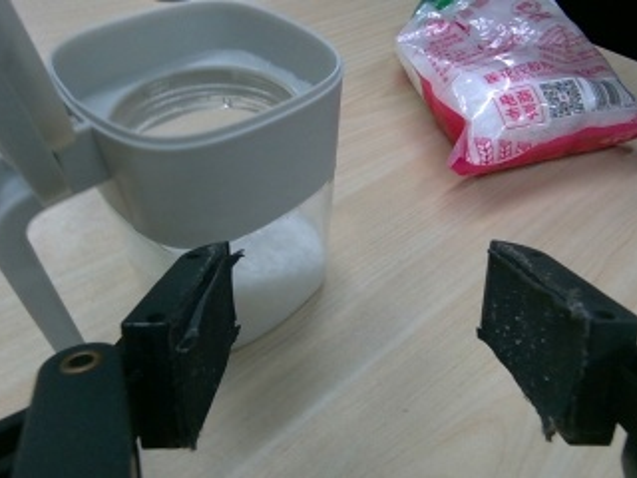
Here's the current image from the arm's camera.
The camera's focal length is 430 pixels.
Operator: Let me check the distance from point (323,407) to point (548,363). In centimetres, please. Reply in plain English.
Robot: Estimated: 10 centimetres.
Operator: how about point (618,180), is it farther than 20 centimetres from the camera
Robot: Yes
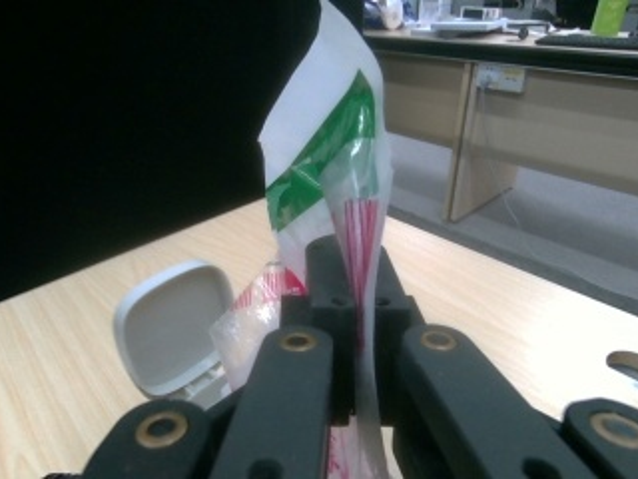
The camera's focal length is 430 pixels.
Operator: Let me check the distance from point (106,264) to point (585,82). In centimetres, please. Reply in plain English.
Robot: Estimated: 148 centimetres.
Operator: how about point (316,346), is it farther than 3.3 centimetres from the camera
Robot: Yes
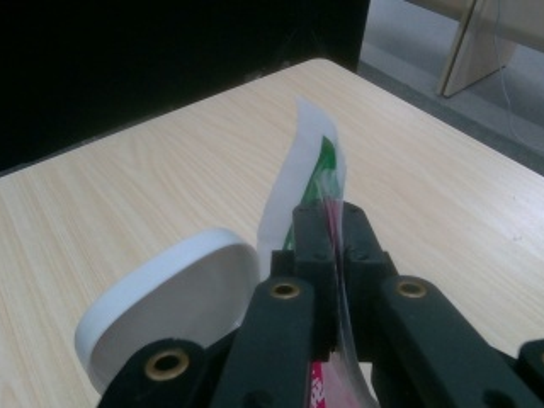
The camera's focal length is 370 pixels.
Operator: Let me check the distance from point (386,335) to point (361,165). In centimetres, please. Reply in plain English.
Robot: Estimated: 38 centimetres.
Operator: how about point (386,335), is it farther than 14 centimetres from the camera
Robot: No
